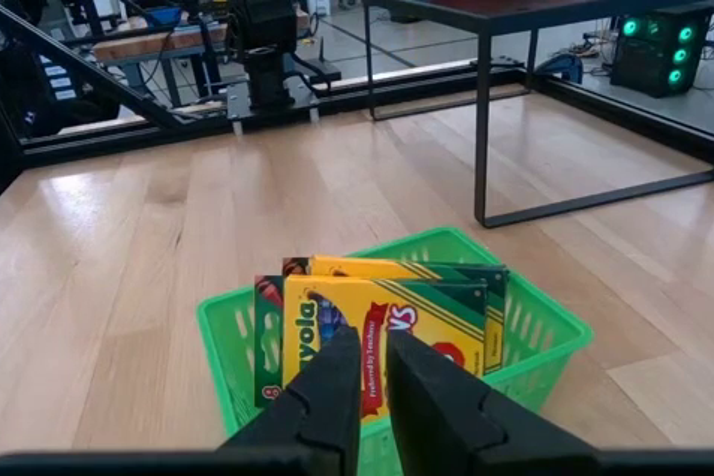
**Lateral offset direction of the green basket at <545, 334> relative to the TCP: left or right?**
Right.

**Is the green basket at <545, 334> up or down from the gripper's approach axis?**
Down.

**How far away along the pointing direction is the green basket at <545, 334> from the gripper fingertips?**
10 centimetres.

